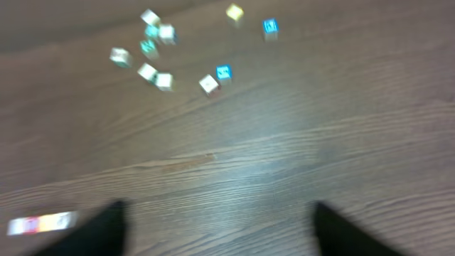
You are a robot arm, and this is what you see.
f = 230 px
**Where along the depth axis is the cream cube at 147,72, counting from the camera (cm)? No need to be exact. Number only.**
52

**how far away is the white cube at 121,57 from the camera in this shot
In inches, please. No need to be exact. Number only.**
21

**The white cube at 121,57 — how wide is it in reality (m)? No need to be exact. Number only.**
0.05

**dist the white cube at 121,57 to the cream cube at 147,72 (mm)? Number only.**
80

